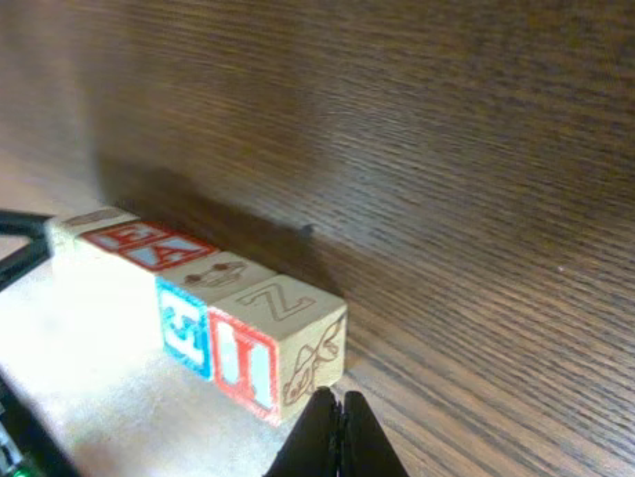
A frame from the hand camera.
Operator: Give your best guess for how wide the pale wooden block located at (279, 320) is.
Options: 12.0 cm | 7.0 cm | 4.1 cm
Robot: 4.1 cm
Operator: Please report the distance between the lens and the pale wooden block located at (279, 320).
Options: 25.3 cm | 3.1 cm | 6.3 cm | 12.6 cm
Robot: 12.6 cm
